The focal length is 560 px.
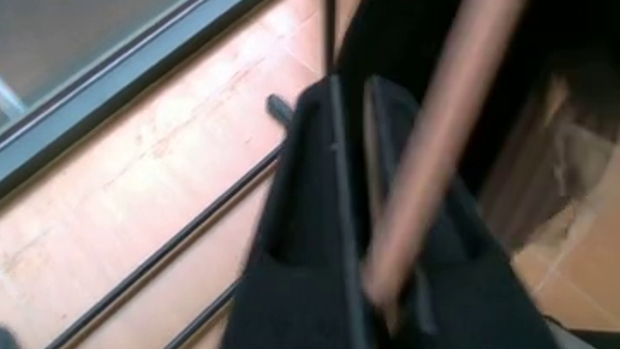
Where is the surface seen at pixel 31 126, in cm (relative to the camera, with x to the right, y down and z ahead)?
(-61.7, -10.9, 124.3)

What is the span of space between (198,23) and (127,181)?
1.360 ft

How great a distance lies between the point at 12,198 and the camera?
4.089ft

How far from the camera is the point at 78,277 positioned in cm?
117.3

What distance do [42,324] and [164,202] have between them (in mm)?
332

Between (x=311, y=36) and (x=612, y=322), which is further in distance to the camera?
(x=311, y=36)

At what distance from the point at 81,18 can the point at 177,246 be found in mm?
525

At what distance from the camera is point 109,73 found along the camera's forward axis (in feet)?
4.236

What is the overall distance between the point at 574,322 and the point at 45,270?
1.060m

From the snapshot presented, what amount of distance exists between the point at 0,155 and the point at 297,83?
2.236ft

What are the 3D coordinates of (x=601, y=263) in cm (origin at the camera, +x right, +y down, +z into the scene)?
(58.8, 17.7, 113.0)

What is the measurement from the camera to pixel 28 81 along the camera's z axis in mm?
1181

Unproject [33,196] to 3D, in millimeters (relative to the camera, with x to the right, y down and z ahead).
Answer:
(-608, 47, 1246)

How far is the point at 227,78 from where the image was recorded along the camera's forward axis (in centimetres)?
134.9

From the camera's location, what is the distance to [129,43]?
129.7 cm

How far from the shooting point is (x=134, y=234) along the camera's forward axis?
1204 millimetres

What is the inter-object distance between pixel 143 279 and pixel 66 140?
1.208ft

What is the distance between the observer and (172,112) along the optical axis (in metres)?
1.317

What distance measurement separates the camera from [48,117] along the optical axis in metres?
1.253
